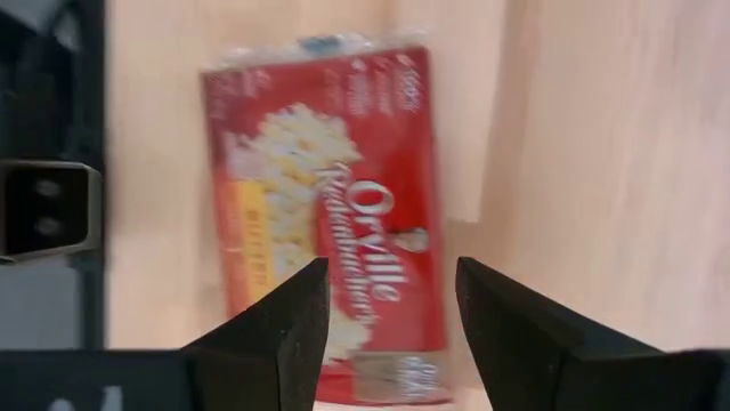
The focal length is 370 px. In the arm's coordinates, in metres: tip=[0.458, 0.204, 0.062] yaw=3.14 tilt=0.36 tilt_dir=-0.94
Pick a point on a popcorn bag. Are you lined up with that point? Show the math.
Popcorn bag: at (317, 107)
Spot straight below the gripper: (411, 247)
Gap right in the image ≈ -0.037 m
Gap up in the image ≈ 0.056 m
Image right, in the arm's axes = (cos(yaw), sin(yaw)) = (cos(3.14), sin(3.14)) = (-1.000, 0.002)
Image up, in the arm's axes = (-sin(yaw), cos(yaw)) = (-0.002, -1.000)
Move = gap right × image right + gap up × image up = -0.037 × (-1.000, 0.002) + 0.056 × (-0.002, -1.000) = (0.037, -0.056) m
Goal = tip + move = (0.458, 0.204) + (0.037, -0.056) = (0.495, 0.148) m
Distance to move = √(0.037² + (-0.056)²) = 0.067 m
Lined up (within 0.02 m)? 0.067 ≥ 0.02, so no
